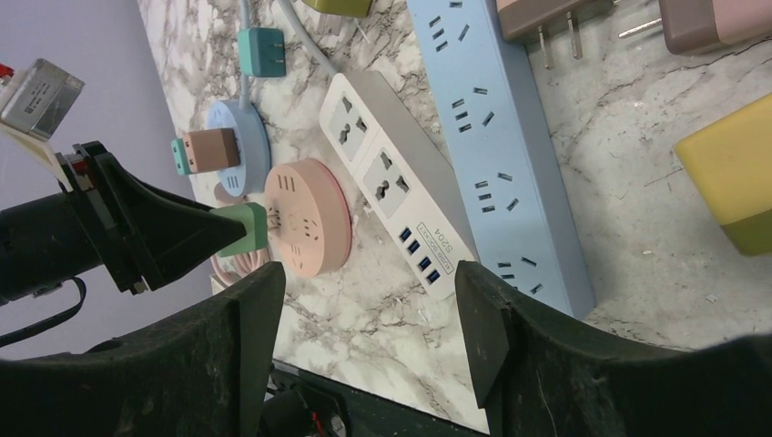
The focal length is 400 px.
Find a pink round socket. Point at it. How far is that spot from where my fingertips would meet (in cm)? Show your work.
Where the fingertips would meet: at (370, 270), depth: about 14.9 cm
Pink round socket: at (307, 207), depth: about 33.5 cm
Ahead = object depth - fingertip depth = 33.5 - 14.9 = 18.6 cm
Right of the fingertips: about -6.2 cm
Down from the fingertips: about -3.0 cm
Total distance = sqrt(ahead^2 + right^2 + down^2) = sqrt(18.6^2 + (-6.2)^2 + (-3.0)^2) = 19.8 cm
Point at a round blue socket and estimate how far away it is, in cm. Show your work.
Position in the image: (242, 179)
Edge pixels: (230, 100), (250, 192)
Size in pixels = sqrt((250 - 230)^2 + (192 - 100)^2) = 94 px
Real size: about 9.9 cm
Distance from the camera = focal length * real size / size in pixels = 400 * 9.9 / 94 = 42.1 cm
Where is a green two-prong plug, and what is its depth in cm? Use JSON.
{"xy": [248, 213], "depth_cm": 34.8}
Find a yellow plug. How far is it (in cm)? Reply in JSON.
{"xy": [725, 154], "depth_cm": 12.6}
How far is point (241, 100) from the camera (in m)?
0.409
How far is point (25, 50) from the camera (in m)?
0.607
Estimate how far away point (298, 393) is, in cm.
50.0
